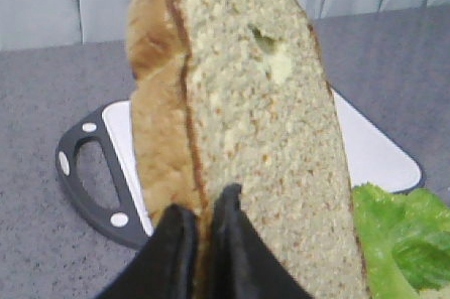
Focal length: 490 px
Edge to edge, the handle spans 6 centimeters.
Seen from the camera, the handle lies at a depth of 43 centimeters.
